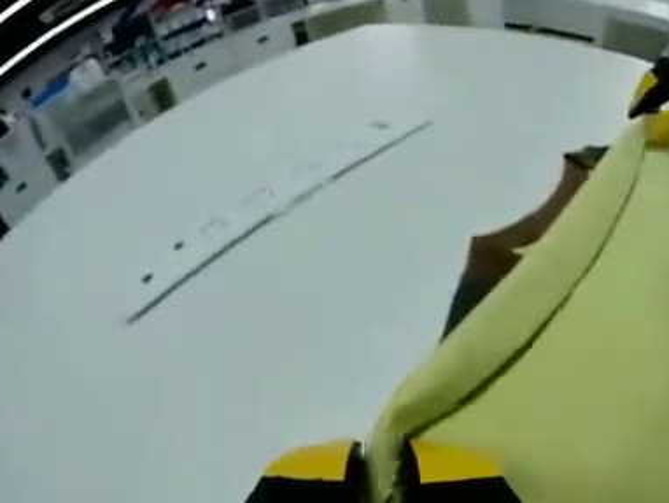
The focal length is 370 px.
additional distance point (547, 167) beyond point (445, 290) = 5 centimetres
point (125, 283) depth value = 26 centimetres
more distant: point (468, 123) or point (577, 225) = point (468, 123)
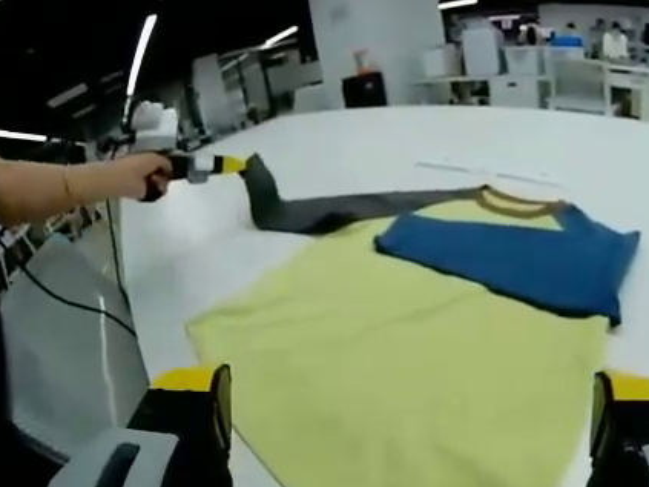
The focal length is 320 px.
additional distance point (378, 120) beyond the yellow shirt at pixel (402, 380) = 89 centimetres
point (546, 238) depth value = 29 centimetres
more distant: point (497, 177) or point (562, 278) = point (497, 177)
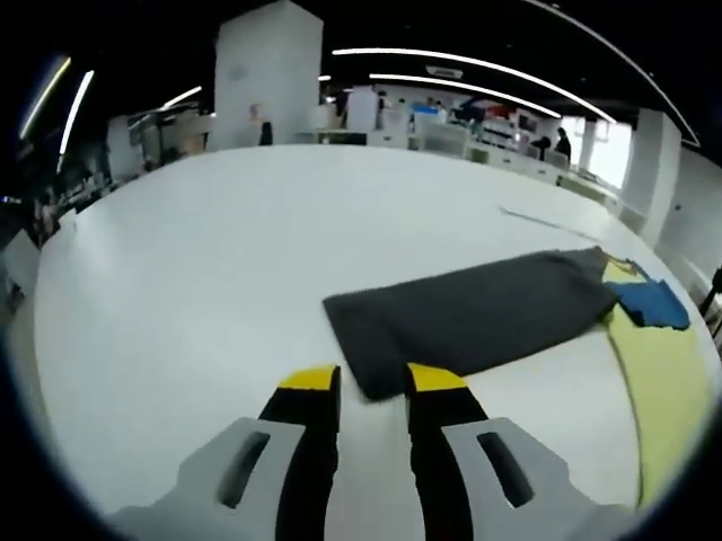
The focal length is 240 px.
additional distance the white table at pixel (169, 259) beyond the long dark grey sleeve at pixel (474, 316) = 4 centimetres
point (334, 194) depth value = 40 centimetres
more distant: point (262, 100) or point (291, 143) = point (291, 143)
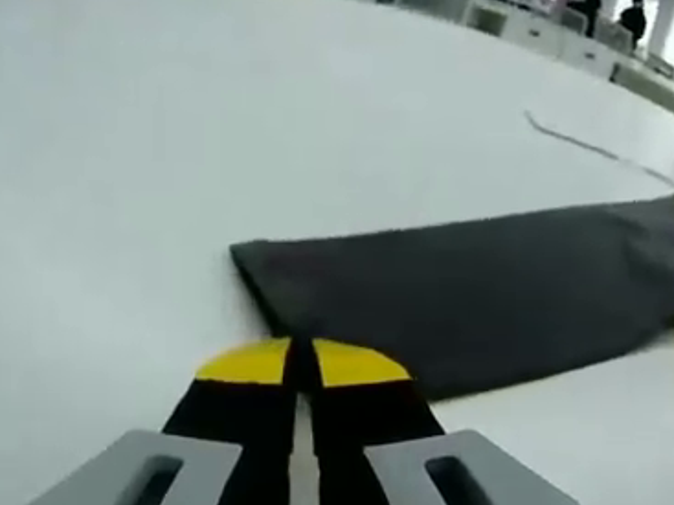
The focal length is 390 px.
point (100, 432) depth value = 11 centimetres
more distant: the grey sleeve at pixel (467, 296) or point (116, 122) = point (116, 122)
